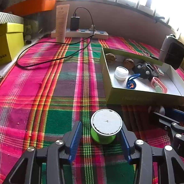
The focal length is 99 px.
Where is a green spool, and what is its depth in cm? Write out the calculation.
Position in the image: (106, 125)
Edge pixels: (91, 117), (116, 134)
Apparent size = sqrt((116 - 91)^2 + (134 - 117)^2) = 30 px
Physical size ≈ 3.2 cm
Depth = focal length * physical size / apparent size = 99 * 3.2 / 30 = 10.6 cm
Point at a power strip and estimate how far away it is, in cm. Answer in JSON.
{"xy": [83, 33], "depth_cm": 35.4}
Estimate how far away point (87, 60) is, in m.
0.230
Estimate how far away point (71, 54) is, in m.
0.234
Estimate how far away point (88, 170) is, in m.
0.091
